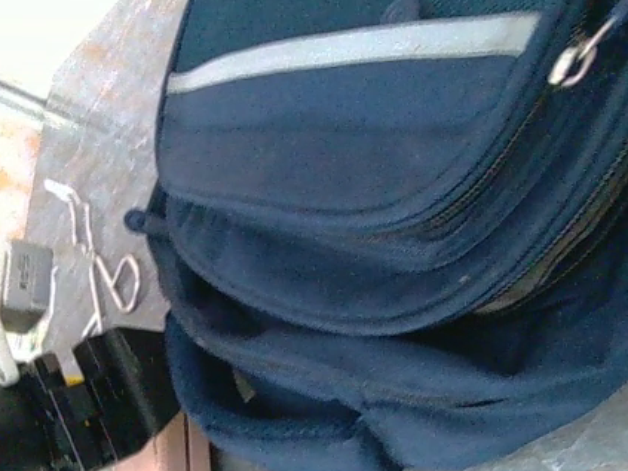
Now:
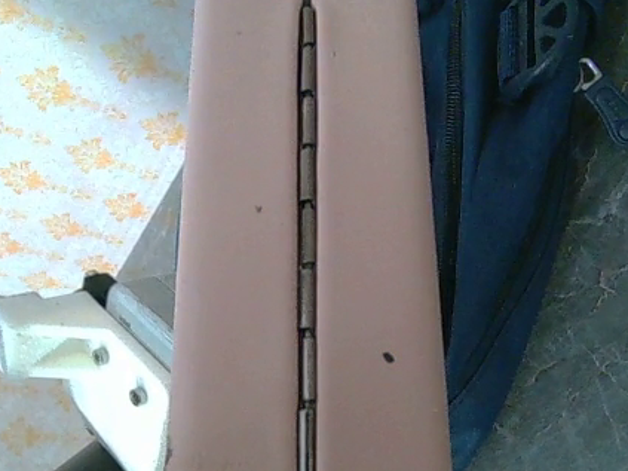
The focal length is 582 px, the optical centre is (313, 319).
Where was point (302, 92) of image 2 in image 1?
moved
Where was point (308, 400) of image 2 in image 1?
moved
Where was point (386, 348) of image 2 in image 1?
moved
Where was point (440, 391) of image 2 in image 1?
moved
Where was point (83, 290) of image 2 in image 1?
moved
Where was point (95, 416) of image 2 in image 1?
moved
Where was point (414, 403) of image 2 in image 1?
moved
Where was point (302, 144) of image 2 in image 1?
moved
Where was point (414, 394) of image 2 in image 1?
moved
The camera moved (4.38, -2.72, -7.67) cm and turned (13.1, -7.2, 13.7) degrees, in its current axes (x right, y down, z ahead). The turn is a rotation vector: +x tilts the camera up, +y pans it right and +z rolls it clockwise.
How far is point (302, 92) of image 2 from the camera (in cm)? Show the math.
In image 1: it moved, so can't triangulate
Estimated depth ≈ 7.7 cm
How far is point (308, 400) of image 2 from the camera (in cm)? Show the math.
In image 1: it moved, so can't triangulate
Estimated depth ≈ 6.5 cm
